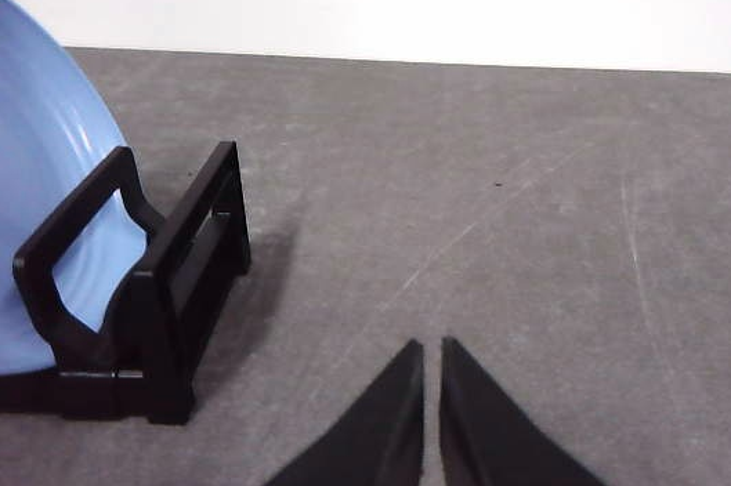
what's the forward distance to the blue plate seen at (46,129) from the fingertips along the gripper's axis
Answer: 0.224 m
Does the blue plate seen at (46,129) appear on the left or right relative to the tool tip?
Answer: left
